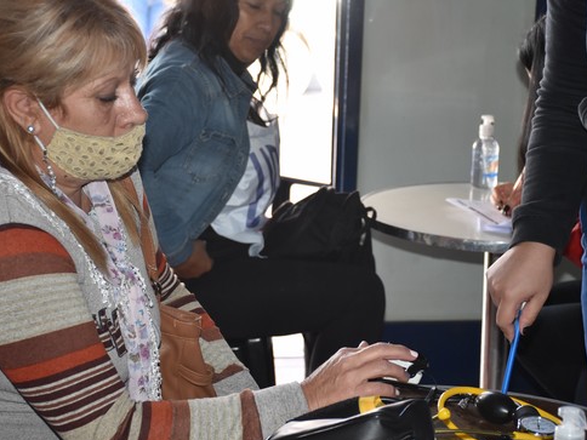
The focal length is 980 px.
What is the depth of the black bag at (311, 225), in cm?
283.8
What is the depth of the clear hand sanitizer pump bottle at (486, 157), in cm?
312.5
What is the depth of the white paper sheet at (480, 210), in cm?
272.9
